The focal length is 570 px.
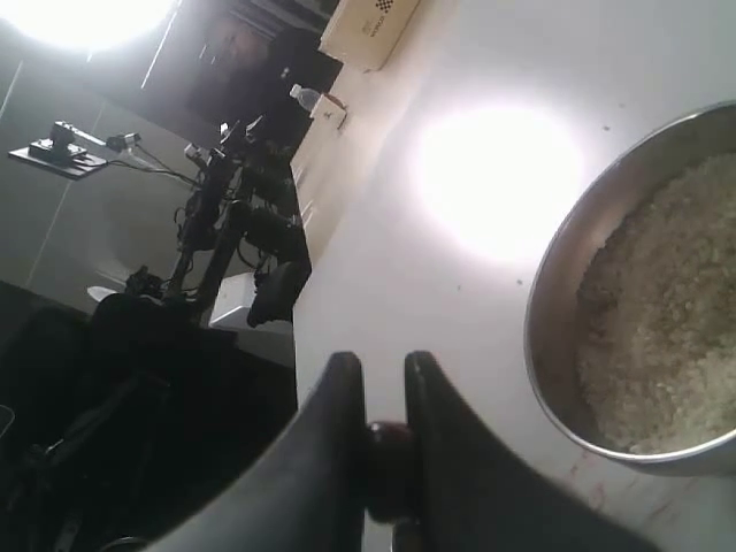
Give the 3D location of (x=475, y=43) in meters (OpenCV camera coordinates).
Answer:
(0.161, -0.308, 0.842)

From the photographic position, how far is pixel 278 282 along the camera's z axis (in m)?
1.321

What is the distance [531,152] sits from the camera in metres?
0.510

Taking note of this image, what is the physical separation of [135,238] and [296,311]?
279.5 cm

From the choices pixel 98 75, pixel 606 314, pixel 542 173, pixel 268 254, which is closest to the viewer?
pixel 606 314

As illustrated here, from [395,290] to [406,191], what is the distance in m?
0.199

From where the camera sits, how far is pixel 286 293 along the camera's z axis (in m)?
1.297

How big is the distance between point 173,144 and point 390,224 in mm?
3468

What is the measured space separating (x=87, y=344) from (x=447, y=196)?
4.478 feet

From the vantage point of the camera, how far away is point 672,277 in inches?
9.53

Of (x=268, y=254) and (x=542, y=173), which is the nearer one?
(x=542, y=173)

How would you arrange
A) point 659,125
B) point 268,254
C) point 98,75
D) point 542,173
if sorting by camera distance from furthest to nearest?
point 98,75 → point 268,254 → point 542,173 → point 659,125

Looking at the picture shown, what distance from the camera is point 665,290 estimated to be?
242 millimetres

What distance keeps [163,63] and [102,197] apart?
991 mm

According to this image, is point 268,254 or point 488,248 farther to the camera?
point 268,254

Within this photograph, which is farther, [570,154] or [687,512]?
[570,154]

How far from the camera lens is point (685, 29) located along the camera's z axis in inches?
15.36

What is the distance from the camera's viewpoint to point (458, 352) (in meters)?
0.461

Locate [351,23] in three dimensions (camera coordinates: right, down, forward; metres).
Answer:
(-0.044, -0.660, 1.650)

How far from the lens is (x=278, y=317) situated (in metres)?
1.324

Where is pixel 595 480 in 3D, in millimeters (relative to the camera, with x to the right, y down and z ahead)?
(113, 113, 283)

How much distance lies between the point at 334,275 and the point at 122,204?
301.7 centimetres

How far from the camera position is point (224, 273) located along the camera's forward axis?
184.5cm
